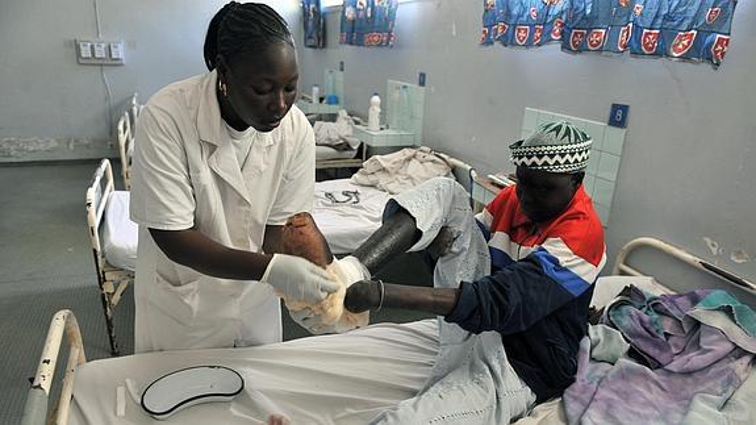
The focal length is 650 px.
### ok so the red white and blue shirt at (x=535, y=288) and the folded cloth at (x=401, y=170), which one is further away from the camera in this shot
the folded cloth

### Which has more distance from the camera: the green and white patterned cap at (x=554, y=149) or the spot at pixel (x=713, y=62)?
the spot at pixel (x=713, y=62)

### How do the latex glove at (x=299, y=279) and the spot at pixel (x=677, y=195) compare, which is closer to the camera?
the latex glove at (x=299, y=279)

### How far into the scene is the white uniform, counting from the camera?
around 161 cm

